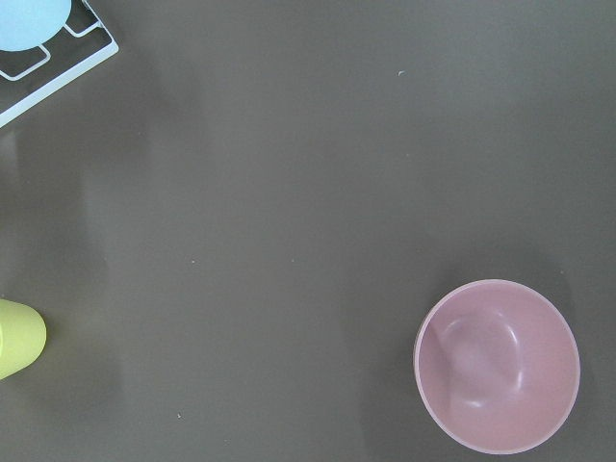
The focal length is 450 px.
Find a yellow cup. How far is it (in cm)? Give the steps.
Pixel: (22, 324)
Edge pixels: (23, 304), (23, 368)
Size in the image = 368 − 304 = 64 px
Real size ≈ 5.0 cm
Depth = focal length × real size / size in the image = 450 × 5.0 / 64 = 35.2 cm
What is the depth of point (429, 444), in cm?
39.2
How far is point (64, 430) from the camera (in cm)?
37.3
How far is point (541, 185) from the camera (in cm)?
43.0
